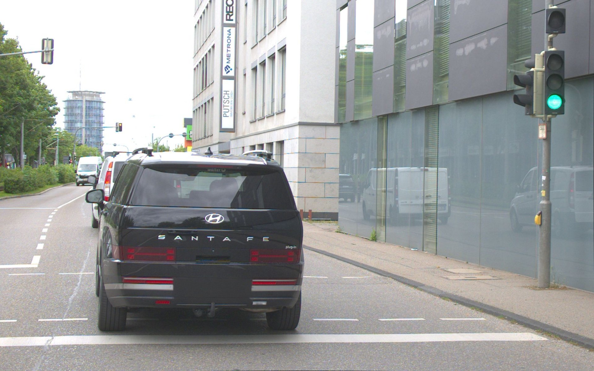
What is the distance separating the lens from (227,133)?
211ft

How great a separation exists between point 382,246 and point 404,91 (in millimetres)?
3616

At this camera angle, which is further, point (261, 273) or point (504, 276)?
point (504, 276)

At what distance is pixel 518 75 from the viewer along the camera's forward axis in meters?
16.7

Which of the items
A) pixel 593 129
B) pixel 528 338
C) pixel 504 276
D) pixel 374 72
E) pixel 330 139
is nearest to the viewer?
pixel 528 338

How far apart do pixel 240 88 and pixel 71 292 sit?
4145 cm

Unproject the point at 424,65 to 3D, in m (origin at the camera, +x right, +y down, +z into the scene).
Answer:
(2.71, -2.42, 22.18)

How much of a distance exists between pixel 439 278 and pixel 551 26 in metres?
4.18

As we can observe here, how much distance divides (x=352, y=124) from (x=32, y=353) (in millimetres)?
21027

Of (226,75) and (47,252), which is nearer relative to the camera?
(47,252)

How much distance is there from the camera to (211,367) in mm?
8548

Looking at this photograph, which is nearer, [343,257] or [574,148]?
[574,148]

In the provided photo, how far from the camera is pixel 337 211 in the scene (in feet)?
119

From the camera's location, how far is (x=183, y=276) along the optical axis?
8.84m

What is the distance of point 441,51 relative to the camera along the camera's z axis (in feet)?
68.3

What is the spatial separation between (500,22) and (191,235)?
10161 millimetres

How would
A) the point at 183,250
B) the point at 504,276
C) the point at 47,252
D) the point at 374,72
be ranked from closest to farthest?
1. the point at 183,250
2. the point at 504,276
3. the point at 47,252
4. the point at 374,72

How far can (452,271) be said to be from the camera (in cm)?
1776

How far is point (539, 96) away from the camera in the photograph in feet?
46.6

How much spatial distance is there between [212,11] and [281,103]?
36914 mm

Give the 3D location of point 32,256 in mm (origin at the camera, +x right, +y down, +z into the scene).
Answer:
(-4721, 1339, 19088)

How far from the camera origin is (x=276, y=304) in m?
8.94

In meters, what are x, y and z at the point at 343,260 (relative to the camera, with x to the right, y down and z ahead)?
(0.92, 1.49, 20.15)
